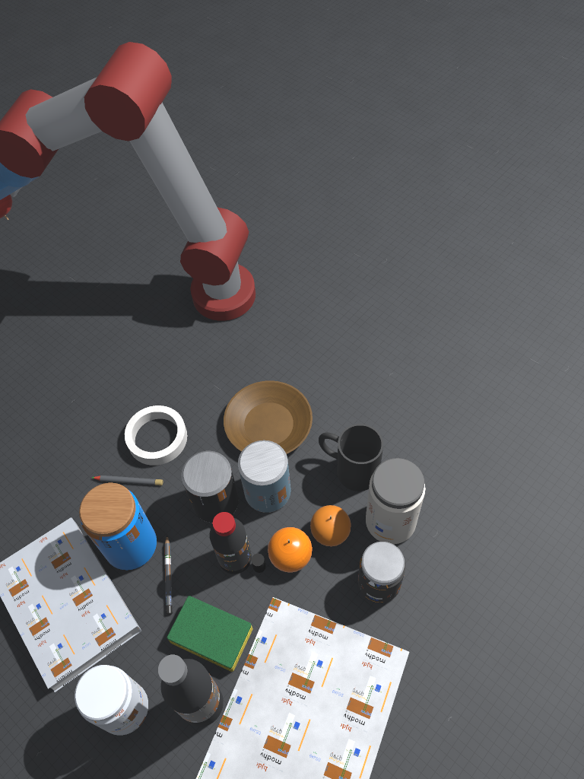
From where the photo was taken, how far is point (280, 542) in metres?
1.074

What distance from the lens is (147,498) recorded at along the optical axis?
118.4cm

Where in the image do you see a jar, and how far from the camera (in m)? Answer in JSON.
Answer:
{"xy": [111, 700], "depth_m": 0.906}

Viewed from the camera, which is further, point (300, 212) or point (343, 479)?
point (300, 212)

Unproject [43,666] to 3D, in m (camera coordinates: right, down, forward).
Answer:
(-0.345, 0.384, 1.025)

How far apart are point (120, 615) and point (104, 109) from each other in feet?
2.335

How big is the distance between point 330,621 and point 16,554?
48.0 centimetres

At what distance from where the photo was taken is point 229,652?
102.6 cm

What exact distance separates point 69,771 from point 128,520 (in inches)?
13.28

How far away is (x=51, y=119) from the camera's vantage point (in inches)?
42.82

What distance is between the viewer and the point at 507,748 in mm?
973

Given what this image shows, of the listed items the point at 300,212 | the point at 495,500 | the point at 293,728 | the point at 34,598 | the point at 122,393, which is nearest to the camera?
the point at 293,728

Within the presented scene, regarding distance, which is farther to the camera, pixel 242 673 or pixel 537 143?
pixel 537 143

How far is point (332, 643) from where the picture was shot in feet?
3.453

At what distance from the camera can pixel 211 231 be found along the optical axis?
3.991 ft

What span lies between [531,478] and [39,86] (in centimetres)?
143.3

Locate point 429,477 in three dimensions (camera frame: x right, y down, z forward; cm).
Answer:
(22.0, 14.1, 118.3)

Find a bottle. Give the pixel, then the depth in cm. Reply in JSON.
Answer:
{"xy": [230, 543], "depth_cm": 102.0}

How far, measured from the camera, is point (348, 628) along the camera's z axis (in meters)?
1.063
